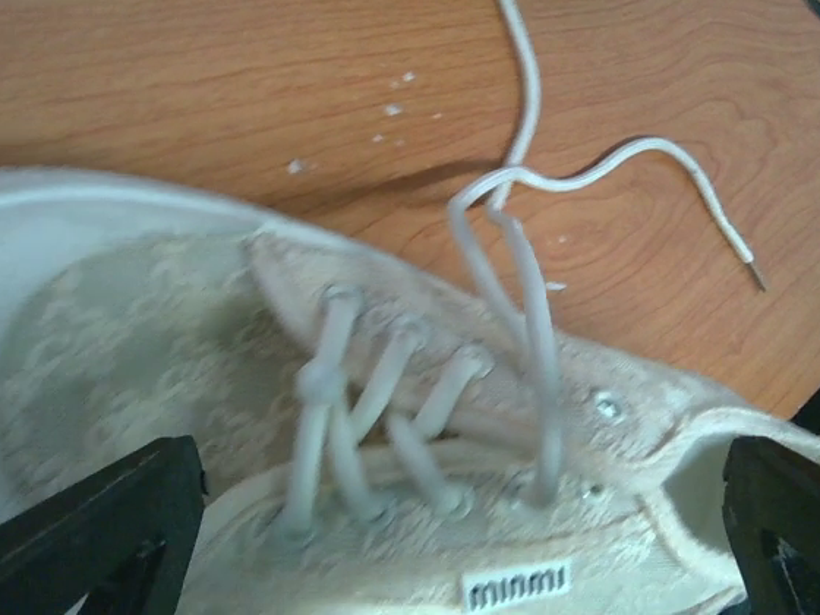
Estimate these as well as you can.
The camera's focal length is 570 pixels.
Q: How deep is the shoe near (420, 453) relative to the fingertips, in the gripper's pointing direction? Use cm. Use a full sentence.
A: Ignoring sideways offset, the shoe near (420, 453) is ahead of the fingertips along the approach axis by 1.5 cm.
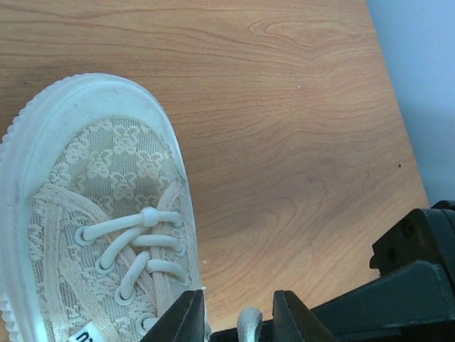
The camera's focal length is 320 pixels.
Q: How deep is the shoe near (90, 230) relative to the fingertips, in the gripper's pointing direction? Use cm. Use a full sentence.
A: Ignoring sideways offset, the shoe near (90, 230) is ahead of the fingertips along the approach axis by 4.8 cm.
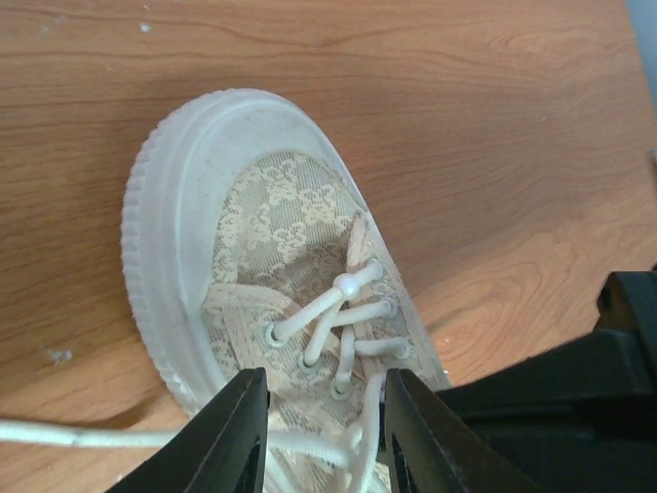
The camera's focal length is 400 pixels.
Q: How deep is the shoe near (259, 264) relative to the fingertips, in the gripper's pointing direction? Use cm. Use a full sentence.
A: Ignoring sideways offset, the shoe near (259, 264) is ahead of the fingertips along the approach axis by 6.1 cm.
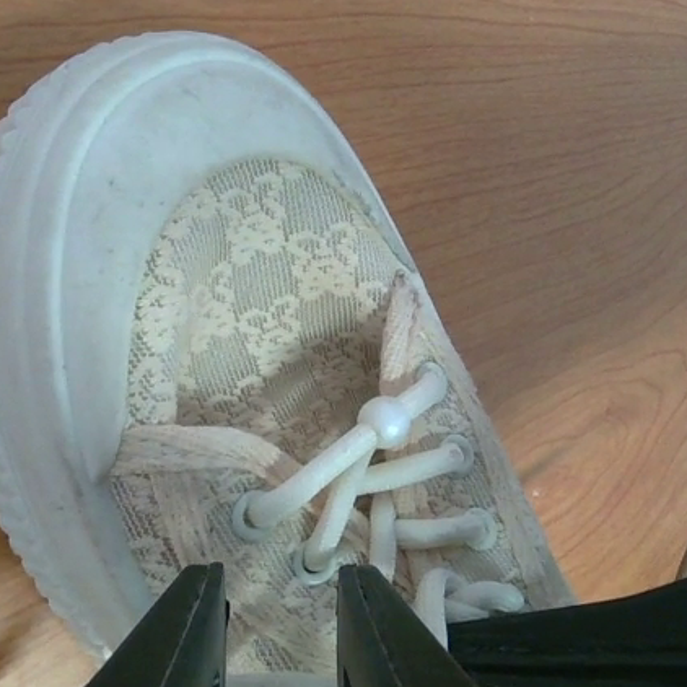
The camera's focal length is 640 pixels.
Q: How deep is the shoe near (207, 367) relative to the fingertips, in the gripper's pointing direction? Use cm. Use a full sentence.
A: Ignoring sideways offset, the shoe near (207, 367) is ahead of the fingertips along the approach axis by 4.0 cm.
